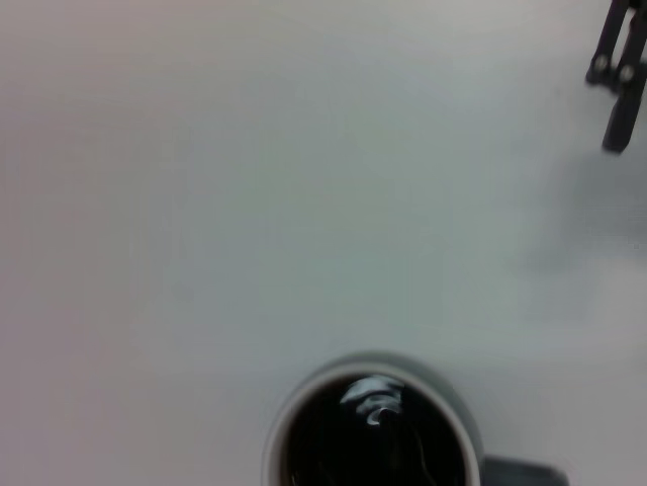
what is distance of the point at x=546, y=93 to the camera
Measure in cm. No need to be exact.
Approx. 33 cm
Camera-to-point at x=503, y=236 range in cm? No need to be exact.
Approx. 32 cm
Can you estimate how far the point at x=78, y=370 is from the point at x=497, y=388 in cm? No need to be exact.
Approx. 22 cm
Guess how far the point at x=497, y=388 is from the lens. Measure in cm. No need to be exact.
Approx. 30 cm
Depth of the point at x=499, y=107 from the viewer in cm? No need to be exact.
Approx. 33 cm
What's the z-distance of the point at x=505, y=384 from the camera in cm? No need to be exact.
Approx. 30 cm
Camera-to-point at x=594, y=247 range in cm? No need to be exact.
Approx. 31 cm
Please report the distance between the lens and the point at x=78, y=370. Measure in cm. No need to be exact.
Approx. 34 cm
